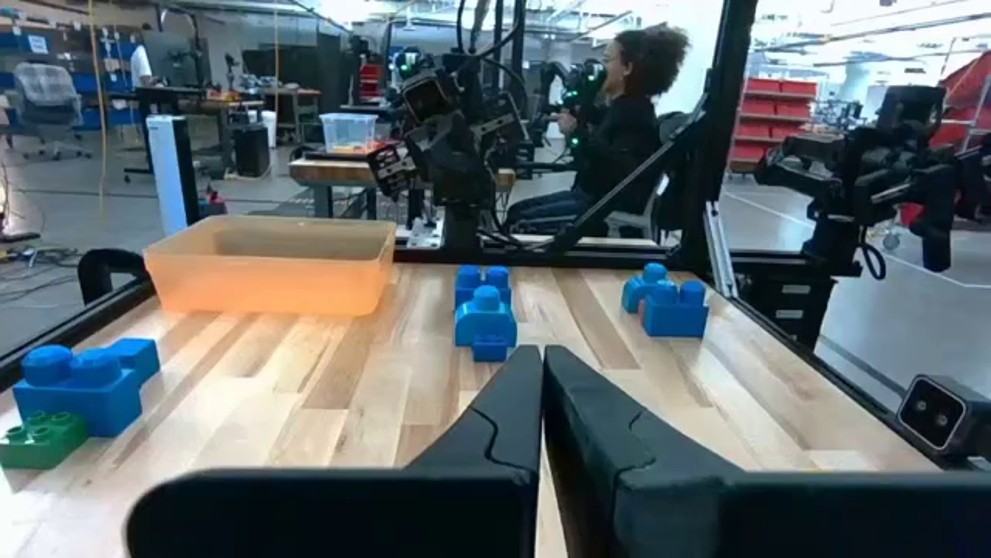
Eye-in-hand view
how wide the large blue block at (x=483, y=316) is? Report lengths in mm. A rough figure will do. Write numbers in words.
fifty-nine millimetres

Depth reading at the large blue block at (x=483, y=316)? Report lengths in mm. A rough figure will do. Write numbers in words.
four hundred ninety-seven millimetres

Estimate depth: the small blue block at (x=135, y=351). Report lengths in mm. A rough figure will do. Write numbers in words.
four hundred one millimetres

